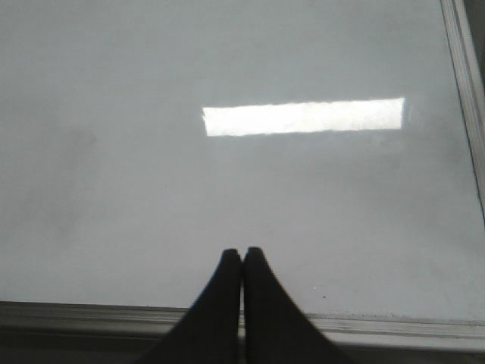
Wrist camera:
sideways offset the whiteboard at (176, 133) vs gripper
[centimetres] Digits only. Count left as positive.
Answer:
5.7
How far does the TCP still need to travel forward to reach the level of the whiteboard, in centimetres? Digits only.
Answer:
21.4
